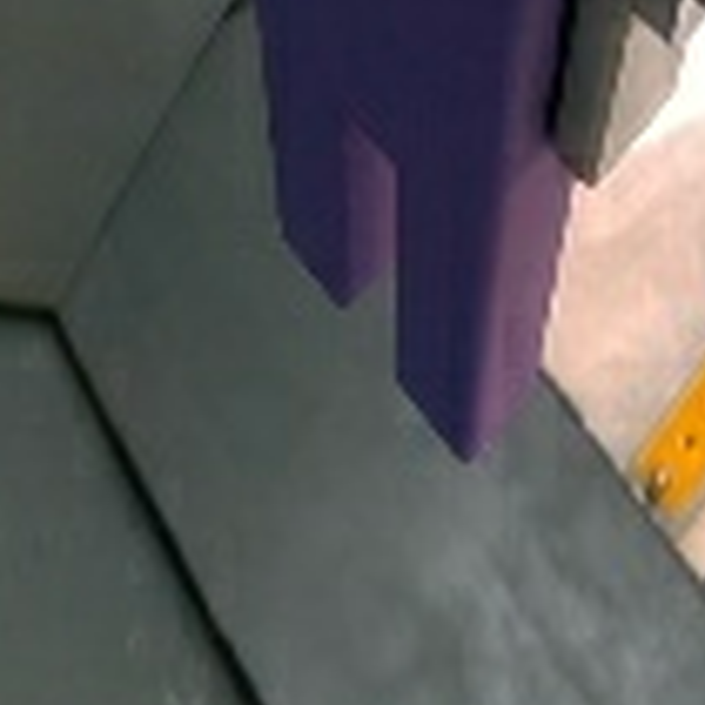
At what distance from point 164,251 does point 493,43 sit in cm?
47.4

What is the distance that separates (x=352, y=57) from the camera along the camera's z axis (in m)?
0.146

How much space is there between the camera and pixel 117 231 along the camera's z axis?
580mm

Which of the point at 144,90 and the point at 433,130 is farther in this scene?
the point at 144,90

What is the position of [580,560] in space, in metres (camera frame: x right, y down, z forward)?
(0.112, 0.076, 0.529)

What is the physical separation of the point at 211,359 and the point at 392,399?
95mm

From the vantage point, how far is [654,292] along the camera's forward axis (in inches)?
24.84

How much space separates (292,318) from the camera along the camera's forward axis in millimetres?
567

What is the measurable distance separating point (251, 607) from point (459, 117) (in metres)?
0.389

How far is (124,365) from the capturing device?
547 millimetres

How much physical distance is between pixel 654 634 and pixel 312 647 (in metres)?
0.164

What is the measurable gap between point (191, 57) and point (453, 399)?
19.20 inches

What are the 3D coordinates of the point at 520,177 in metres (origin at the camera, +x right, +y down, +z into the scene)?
(0.022, -0.017, 0.136)

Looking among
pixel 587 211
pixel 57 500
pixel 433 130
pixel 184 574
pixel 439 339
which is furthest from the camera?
pixel 587 211

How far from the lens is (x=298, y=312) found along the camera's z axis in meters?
0.570

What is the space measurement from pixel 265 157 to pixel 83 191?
0.350 feet

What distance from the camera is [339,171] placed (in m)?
0.170

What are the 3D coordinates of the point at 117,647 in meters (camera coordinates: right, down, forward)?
(-0.097, 0.091, 0.454)

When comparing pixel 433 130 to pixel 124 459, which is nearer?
pixel 433 130

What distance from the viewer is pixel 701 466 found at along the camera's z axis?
0.590m

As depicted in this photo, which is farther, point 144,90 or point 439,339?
point 144,90

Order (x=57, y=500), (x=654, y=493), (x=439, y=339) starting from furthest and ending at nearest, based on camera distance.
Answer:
(x=654, y=493) → (x=57, y=500) → (x=439, y=339)

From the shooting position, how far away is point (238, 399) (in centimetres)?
54.4
